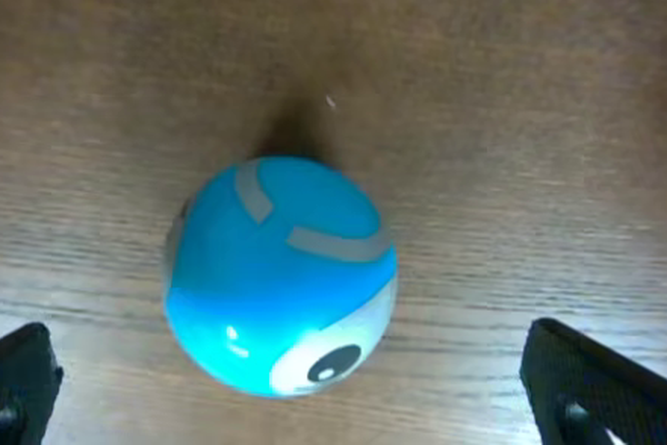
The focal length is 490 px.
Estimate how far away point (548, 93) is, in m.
0.146
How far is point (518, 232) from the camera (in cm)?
15.6
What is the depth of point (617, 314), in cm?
15.9
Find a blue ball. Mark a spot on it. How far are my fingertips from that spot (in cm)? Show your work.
Where the fingertips would meet: pixel (289, 347), depth ≈ 9.5 cm
Blue ball: pixel (282, 256), depth ≈ 10.5 cm
Ahead = object depth - fingertip depth = 10.5 - 9.5 = 1.0 cm
Right of the fingertips ≈ -0.2 cm
Down from the fingertips ≈ -1.6 cm
Straight-line distance = sqrt(ahead^2 + right^2 + down^2) = sqrt(1.0^2 + (-0.2)^2 + (-1.6)^2) = 1.9 cm
